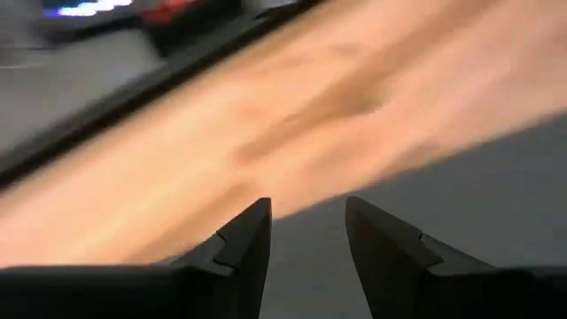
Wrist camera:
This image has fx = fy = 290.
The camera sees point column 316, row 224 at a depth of 203 millimetres.
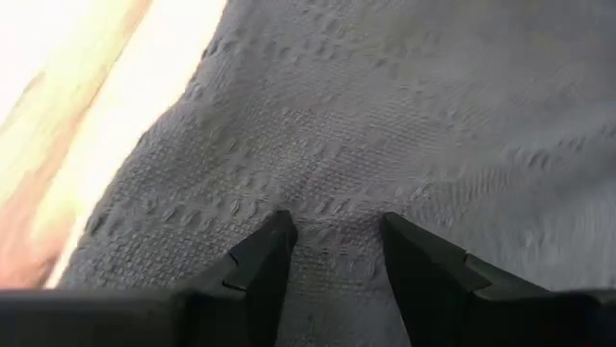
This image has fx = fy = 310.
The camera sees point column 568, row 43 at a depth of 146 millimetres.
